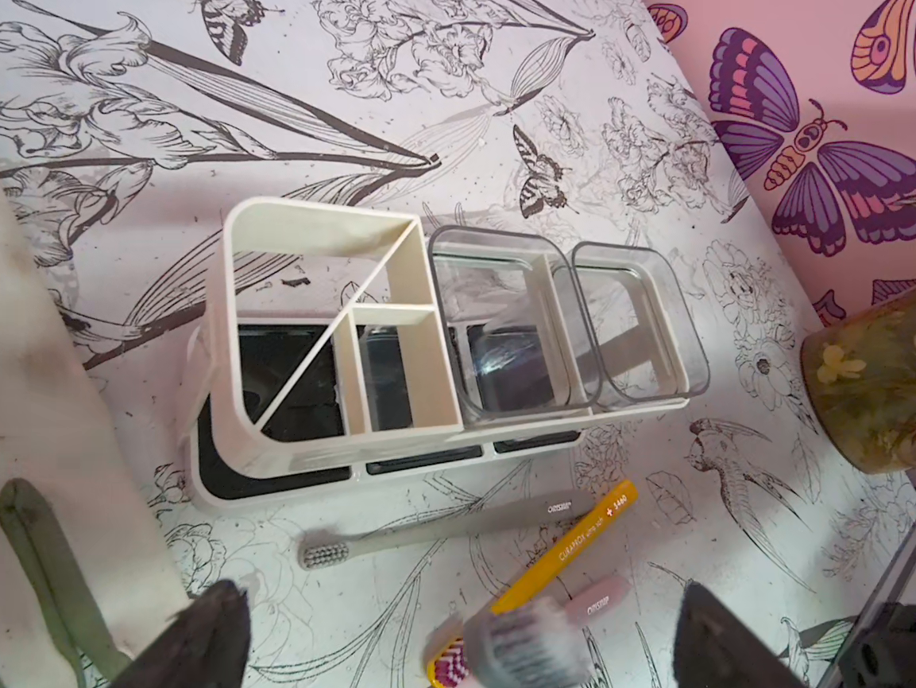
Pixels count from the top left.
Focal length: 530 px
Check the distance from my fingertips to the grey brush at <554, 507>.

238 mm

Estimate how much forward motion is left before the fingertips draw even with the yellow brush at <449, 669>.

85 mm

Find the left/right offset of the yellow brush at <449, 669> relative to the tips of the gripper.

7 mm to the left

